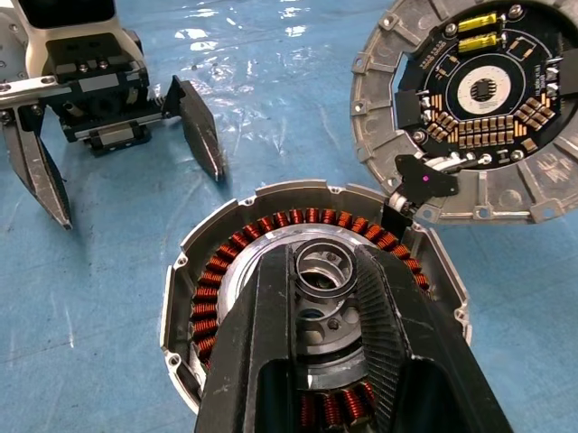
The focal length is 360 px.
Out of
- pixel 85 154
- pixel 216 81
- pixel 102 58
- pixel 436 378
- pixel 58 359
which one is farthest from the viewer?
pixel 216 81

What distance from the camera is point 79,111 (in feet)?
0.645

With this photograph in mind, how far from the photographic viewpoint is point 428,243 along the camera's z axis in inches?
4.88

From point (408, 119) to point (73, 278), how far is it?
15.9 cm

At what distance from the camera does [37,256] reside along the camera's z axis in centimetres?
17.2

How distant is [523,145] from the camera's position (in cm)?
11.4

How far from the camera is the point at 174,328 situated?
0.347 ft

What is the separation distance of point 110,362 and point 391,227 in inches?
4.67

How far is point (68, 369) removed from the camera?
0.442ft

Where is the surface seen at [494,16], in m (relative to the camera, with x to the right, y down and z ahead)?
(0.064, -0.062, 0.108)

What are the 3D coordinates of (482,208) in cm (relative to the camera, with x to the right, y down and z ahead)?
(6.5, -0.3, 11.8)

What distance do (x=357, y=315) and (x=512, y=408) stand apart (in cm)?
6.8

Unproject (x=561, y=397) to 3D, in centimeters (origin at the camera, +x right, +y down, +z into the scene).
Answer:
(9.0, 5.9, 11.7)

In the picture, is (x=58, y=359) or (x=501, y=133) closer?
(x=501, y=133)

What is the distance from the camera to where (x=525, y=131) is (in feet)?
0.368

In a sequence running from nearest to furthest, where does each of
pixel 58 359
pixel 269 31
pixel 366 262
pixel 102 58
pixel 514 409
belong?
pixel 366 262, pixel 514 409, pixel 58 359, pixel 102 58, pixel 269 31

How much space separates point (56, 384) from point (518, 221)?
172mm

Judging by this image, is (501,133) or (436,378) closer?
(436,378)

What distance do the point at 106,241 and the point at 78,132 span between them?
0.070m

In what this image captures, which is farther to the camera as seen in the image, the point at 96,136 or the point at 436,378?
the point at 96,136

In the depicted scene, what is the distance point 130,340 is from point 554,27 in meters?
0.179

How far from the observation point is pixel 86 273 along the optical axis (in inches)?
6.44

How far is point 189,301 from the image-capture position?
4.36 inches
